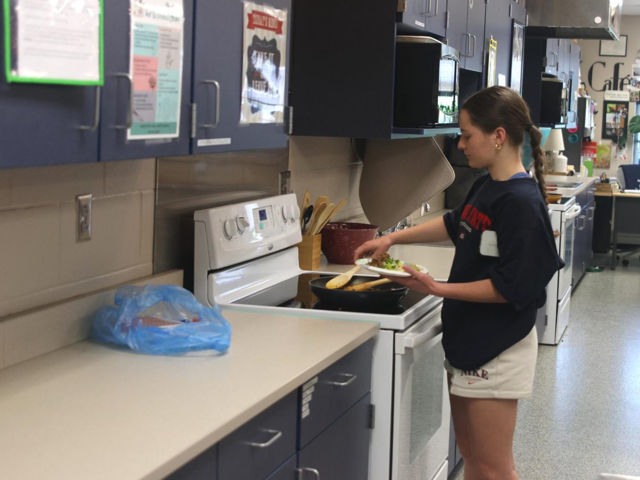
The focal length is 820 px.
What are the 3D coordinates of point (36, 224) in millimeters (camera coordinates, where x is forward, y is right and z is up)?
(1885, -653, 36)

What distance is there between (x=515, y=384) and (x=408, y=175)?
163cm

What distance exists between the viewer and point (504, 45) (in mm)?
4481

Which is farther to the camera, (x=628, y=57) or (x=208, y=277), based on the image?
(x=628, y=57)

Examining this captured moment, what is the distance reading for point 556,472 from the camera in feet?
11.2

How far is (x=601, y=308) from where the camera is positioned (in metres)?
6.47

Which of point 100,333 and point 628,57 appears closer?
point 100,333

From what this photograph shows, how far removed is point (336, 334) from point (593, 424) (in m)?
2.27

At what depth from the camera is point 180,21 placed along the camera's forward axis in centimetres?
177

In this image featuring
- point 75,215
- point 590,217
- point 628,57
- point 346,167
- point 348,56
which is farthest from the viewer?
point 628,57

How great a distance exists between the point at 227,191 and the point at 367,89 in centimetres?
66

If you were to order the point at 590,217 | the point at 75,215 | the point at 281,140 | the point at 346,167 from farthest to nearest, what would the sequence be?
1. the point at 590,217
2. the point at 346,167
3. the point at 281,140
4. the point at 75,215

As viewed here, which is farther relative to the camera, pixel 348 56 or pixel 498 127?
pixel 348 56

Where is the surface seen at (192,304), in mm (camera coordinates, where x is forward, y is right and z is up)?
(2137, -333, -168)

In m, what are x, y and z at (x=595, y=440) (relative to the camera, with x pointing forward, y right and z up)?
(3.75, 1.26, -0.92)

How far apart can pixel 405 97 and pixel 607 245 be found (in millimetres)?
6294

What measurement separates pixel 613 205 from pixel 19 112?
26.6 feet

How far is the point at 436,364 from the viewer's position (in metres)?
2.76

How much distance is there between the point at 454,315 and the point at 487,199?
1.13ft

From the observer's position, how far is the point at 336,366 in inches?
81.7

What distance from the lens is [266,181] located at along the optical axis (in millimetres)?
2973

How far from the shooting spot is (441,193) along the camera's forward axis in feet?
17.0

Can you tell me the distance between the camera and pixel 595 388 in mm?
4473
